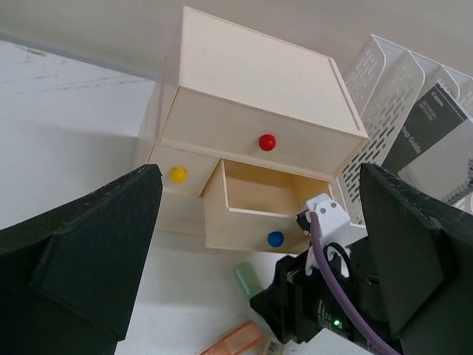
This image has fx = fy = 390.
If the gripper stays put, does the yellow knob at 177,173 need to shift left to align with it? Answer in JSON.

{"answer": false}

Compared with the drawer at 197,166, is the blue knob at 275,238 further right or left in the photo? Answer in JSON.

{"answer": "right"}

Relative to the blue knob at 275,238, is the yellow knob at 177,173 up or down in the image? Answer in JSON.

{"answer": "up"}

In this photo, which way must the drawer at 197,166 travel vertically to reach the blue knob at 275,238: up or down? Answer in JSON.

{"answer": "down"}

